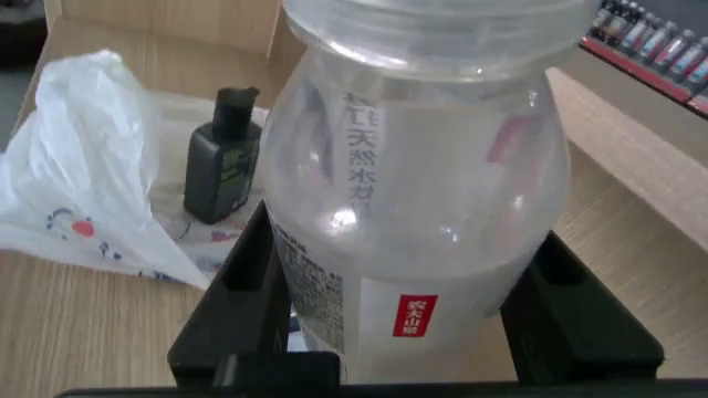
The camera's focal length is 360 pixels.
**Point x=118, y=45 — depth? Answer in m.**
0.564

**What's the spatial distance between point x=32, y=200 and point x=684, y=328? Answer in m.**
0.505

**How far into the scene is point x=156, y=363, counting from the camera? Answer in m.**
0.262

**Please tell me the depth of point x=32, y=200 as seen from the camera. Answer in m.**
0.249

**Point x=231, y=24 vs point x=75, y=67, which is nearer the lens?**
point x=75, y=67

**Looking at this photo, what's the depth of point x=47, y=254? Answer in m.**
0.264

